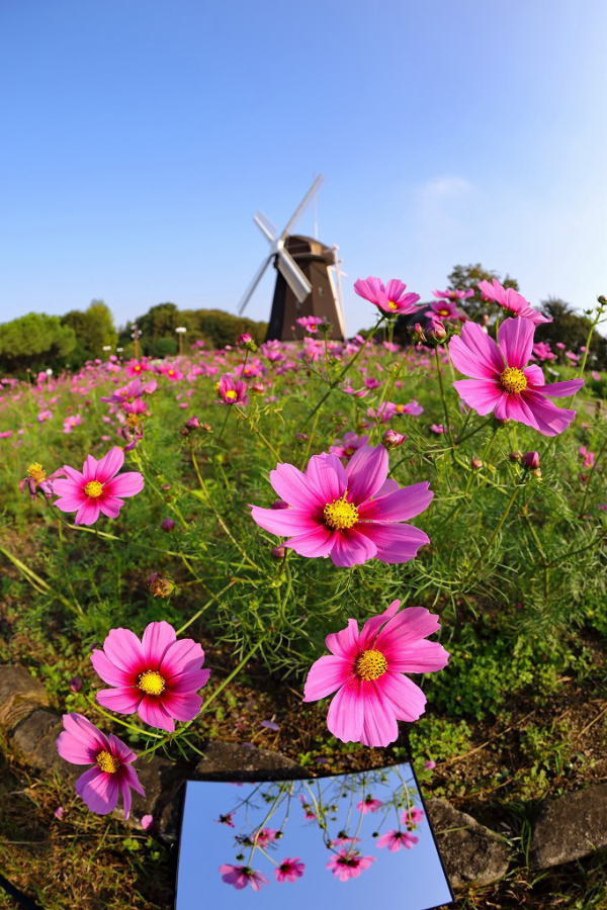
object width the cosmos flower petal at (366, 472): 19 millimeters
the magenta cosmos flower at (346, 509) depth from viewpoint: 306 millimeters
est. length of the pink petal at (398, 505): 34 millimeters
spatial distance the cosmos flower petal at (366, 472) to the magenta cosmos flower at (346, 509): 21 millimeters
